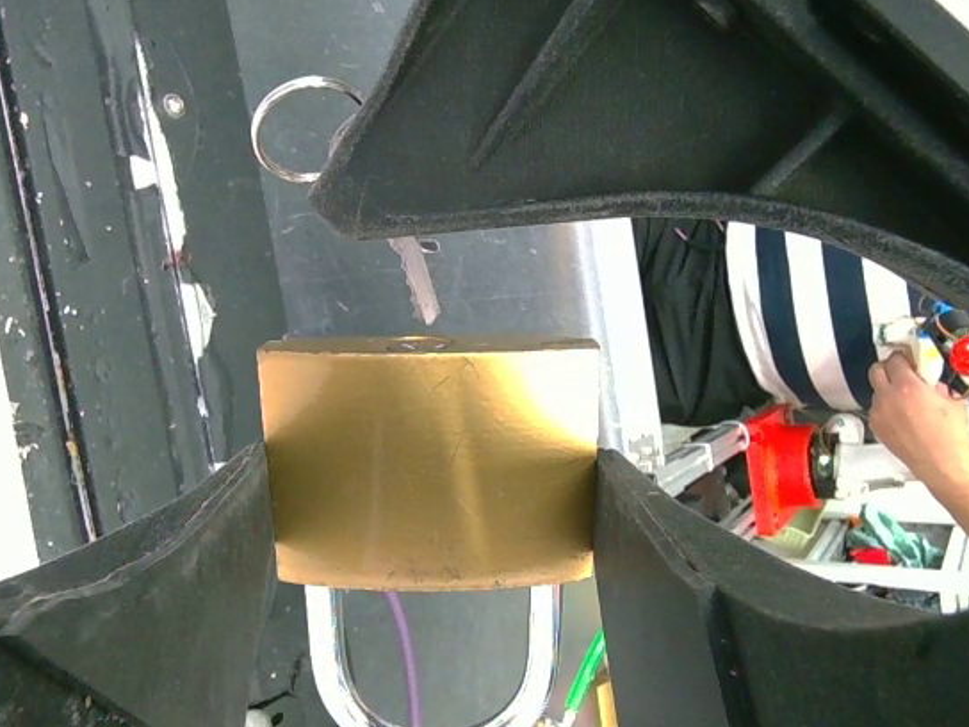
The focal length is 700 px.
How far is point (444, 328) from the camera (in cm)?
51.9
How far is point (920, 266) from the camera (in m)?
0.09
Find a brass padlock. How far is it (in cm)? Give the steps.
Location: (431, 460)
Endpoints: (269, 463), (594, 463)
Apparent size = 594 - 269 = 325 px
True size: about 6.3 cm
Depth = focal length * true size / apparent size = 700 * 6.3 / 325 = 13.6 cm
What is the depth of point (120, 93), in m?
0.35
